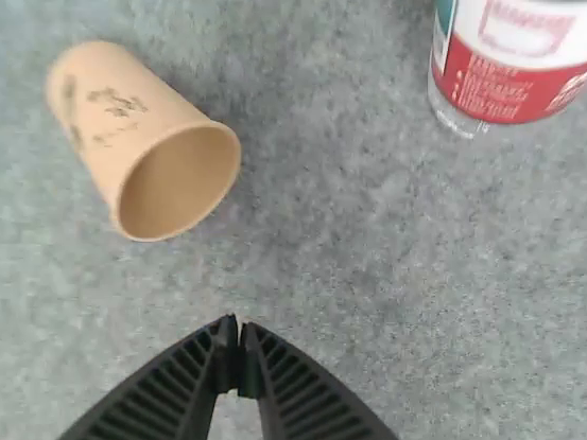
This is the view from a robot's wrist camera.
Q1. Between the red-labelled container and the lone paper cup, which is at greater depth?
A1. lone paper cup

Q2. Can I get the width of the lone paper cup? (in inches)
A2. 2.4

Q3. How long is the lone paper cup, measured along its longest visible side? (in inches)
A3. 4.4

